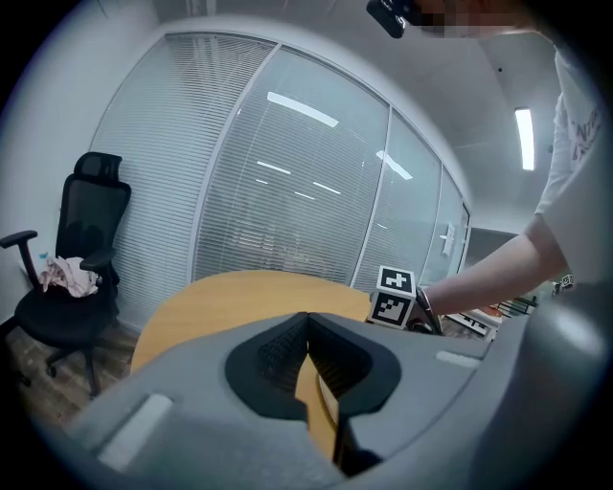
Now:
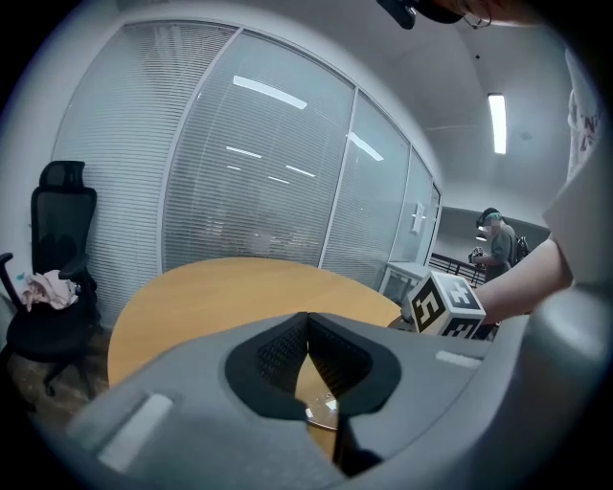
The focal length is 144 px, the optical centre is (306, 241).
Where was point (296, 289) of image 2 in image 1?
[336, 312]
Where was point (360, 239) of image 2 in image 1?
[392, 261]
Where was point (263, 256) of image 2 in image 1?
[296, 273]
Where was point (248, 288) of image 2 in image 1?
[288, 308]
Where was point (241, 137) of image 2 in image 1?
[282, 153]
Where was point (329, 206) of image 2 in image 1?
[363, 225]
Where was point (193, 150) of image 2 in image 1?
[234, 162]
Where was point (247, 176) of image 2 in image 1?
[286, 192]
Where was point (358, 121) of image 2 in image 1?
[393, 139]
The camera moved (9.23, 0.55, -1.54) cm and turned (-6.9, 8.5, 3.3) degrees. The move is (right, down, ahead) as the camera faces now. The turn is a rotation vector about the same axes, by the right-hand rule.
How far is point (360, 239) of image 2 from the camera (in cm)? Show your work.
Match in image 1: (392, 261)
Lens distortion: too large to triangulate
Depth by eye ≈ 135.9 cm
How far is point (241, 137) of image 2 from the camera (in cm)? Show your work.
Match in image 1: (282, 153)
Lens distortion: too large to triangulate
Depth by eye ≈ 69.8 cm
